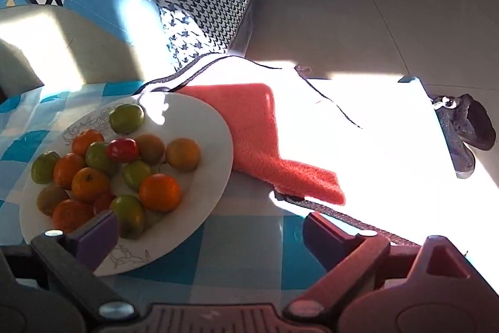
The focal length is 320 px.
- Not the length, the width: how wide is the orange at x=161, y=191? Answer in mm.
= 30
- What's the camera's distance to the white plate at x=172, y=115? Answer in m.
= 0.307
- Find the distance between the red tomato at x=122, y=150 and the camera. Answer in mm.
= 248
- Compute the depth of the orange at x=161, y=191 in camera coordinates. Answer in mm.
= 219
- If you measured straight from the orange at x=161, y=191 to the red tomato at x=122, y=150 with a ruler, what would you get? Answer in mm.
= 53
